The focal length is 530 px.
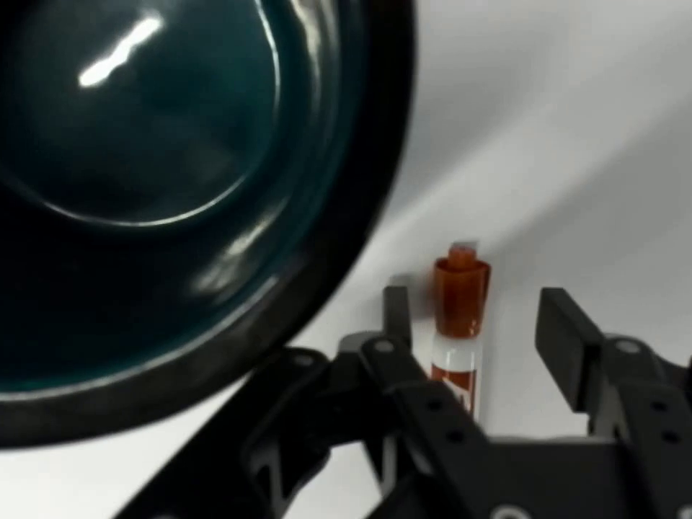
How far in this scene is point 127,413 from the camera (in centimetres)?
8.0

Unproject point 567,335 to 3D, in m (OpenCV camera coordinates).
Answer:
(0.059, 0.020, 0.137)

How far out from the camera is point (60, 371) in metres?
0.081

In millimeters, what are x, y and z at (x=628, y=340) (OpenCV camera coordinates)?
(68, 20, 124)

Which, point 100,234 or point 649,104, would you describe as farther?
point 649,104

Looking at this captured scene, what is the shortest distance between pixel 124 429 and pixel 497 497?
0.054m

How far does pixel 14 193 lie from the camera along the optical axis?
0.140 meters

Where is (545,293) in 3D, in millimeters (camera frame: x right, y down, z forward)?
(61, 10, 158)

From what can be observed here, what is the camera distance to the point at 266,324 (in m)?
0.080

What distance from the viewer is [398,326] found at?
0.138 m

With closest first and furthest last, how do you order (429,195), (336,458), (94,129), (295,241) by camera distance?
(295,241), (94,129), (429,195), (336,458)

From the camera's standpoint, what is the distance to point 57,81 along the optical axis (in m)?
0.139

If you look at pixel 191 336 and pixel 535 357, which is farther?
pixel 535 357

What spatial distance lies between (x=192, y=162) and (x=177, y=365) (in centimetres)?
8.4

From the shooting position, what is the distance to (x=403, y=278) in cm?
18.0

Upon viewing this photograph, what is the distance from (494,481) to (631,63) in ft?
0.523

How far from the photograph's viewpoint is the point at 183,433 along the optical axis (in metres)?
0.180

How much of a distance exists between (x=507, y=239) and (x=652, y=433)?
0.342 ft

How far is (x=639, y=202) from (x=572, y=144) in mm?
37

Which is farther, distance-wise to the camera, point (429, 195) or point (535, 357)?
point (535, 357)

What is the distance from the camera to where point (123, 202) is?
5.85 inches

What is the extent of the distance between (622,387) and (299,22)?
0.384 feet

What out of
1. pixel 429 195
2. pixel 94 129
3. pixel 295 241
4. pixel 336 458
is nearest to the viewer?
pixel 295 241
